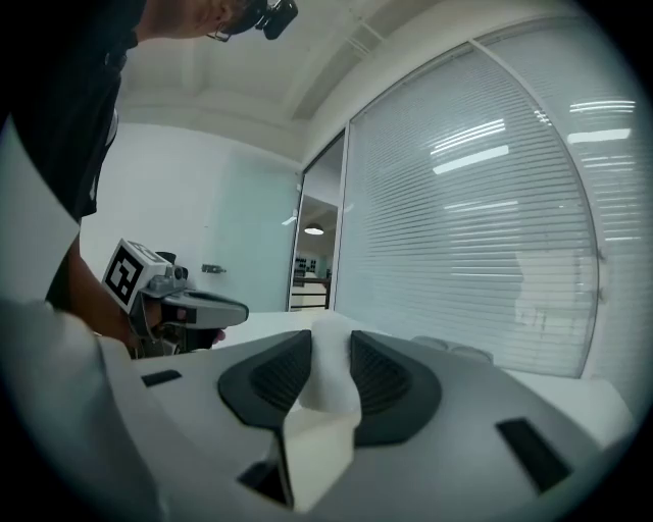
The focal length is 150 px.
* **the spot at (341,194) depth estimate (m):** 1.01
* **the spot at (313,201) or the spot at (397,319) in front:** spot at (397,319)
* **camera proximity the spot at (354,295) vs the spot at (462,220):** spot at (462,220)
* **camera depth of the spot at (187,285) (m):** 1.14
* **the spot at (344,210) depth value (m):** 0.96
* **Distance (the spot at (313,201), the spot at (397,319)) (m):** 1.95
* **the spot at (187,285) to the spot at (462,220) dist (m):** 1.98
